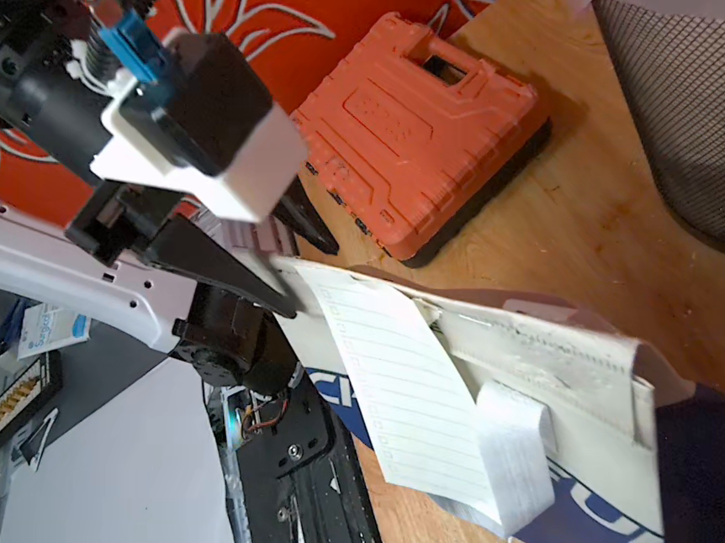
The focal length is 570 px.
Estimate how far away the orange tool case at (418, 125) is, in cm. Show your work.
Real span ≈ 19.0 cm
Opposite edges: (341, 203), (484, 60)
Span in pixels = √((484 - 341)² + (203 - 60)²) = 202 px
Distance = focal length × real span / span in pixels = 570 × 19.0 / 202 = 53.6 cm
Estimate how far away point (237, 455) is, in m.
0.563
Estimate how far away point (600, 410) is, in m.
0.174
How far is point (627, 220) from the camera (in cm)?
45.7
